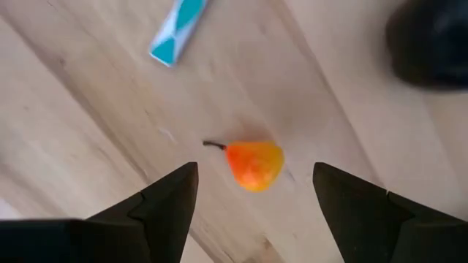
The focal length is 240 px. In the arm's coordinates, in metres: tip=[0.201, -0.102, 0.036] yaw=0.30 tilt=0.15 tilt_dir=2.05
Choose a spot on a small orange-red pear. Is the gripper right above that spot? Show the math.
Small orange-red pear: at (256, 157)
Where the gripper would land: (255, 160)
Error right in the picture ≈ 0.000 m
Error up in the picture ≈ 0.001 m
Picture right, in the arm's axes = (cos(yaw), sin(yaw)) = (cos(0.30), sin(0.30)) = (0.955, 0.296)
Picture up, in the arm's axes = (-sin(yaw), cos(yaw)) = (-0.296, 0.955)
Move = error right * picture right + error up * picture up = 0.000 * (0.955, 0.296) + 0.001 * (-0.296, 0.955) = (0.000, 0.001) m
New position = tip + move = (0.201, -0.102) + (0.000, 0.001) = (0.201, -0.101) m
Distance to move = sqrt(0.000^2 + 0.001^2) = 0.001 m
Lined up (within 0.02 m)? 0.001 < 0.02, so yes
